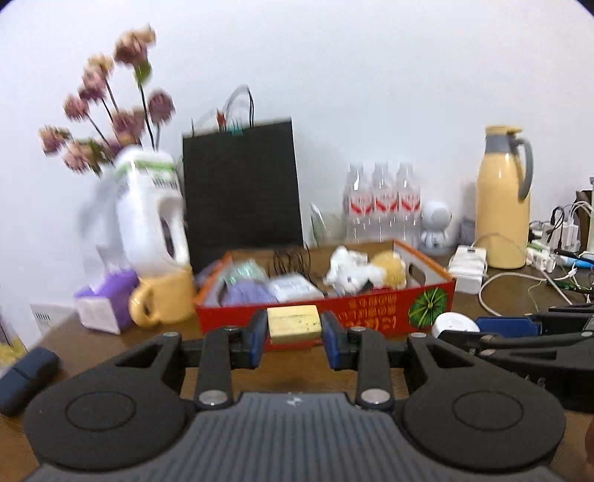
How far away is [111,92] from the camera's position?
0.591m

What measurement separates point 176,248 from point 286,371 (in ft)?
0.957

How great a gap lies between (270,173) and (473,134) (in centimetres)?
57.6

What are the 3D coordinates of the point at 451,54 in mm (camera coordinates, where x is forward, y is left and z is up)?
(548, -443, 550)

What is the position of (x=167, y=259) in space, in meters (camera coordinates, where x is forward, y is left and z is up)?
(0.393, 0.196, -0.016)

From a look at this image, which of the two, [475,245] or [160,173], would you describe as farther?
[475,245]

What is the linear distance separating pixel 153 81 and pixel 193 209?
0.411m

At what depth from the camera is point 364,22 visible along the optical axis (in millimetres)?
540

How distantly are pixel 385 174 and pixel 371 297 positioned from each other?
41.9 cm

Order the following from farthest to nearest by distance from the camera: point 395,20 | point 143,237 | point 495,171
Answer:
point 395,20 → point 495,171 → point 143,237

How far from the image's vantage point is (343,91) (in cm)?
60.2

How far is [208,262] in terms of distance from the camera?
608 mm

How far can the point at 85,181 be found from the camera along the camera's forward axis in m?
0.672

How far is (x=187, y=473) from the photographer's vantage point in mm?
34

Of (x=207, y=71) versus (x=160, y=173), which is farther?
(x=207, y=71)

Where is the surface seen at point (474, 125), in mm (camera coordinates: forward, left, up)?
(606, -501, 345)

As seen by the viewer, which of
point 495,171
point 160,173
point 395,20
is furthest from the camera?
point 395,20

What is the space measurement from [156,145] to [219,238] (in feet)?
0.836

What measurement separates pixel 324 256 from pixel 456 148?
488mm

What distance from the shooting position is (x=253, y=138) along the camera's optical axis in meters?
0.544

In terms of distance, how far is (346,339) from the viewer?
10.8 cm

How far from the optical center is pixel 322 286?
496 millimetres

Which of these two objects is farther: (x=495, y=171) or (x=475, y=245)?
(x=475, y=245)
